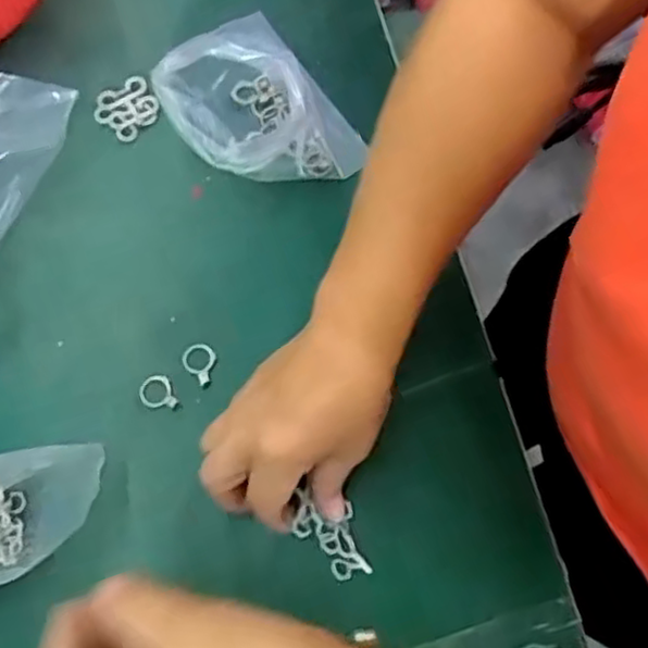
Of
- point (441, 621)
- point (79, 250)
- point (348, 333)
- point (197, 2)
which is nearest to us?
point (348, 333)

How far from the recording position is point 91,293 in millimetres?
454

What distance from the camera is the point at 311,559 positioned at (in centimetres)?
43.1

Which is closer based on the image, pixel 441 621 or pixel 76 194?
pixel 441 621

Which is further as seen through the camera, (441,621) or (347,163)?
(347,163)

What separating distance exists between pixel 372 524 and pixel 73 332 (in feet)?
0.71

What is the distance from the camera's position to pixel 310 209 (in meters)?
0.48

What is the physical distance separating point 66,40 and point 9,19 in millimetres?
42

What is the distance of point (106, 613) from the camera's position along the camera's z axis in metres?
0.29

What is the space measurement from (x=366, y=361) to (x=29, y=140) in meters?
0.27

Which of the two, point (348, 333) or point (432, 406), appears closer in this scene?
point (348, 333)

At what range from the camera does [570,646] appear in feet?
1.38

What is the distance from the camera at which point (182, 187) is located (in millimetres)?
484

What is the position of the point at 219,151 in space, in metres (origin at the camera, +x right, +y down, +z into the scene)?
(-0.067, -0.109, 0.453)

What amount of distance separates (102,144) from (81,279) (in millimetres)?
104

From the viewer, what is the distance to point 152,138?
494 mm

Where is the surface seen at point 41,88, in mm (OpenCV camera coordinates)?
(-179, -149, 442)

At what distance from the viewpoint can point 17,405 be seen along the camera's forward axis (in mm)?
428

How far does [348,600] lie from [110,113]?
35.1cm

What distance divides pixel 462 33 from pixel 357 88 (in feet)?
0.71

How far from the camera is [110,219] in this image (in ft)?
1.56

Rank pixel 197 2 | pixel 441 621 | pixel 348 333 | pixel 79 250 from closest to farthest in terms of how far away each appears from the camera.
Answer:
pixel 348 333 → pixel 441 621 → pixel 79 250 → pixel 197 2

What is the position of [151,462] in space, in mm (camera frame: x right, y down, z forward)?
(-104, 82, 432)
